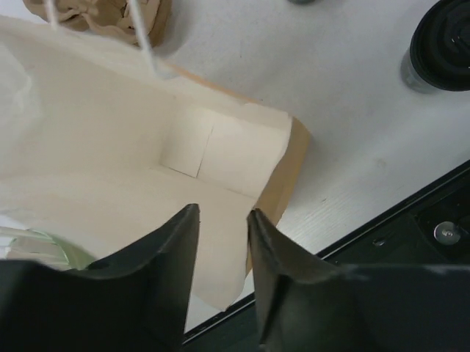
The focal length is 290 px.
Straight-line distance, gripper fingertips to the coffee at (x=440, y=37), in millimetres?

about 264 millimetres

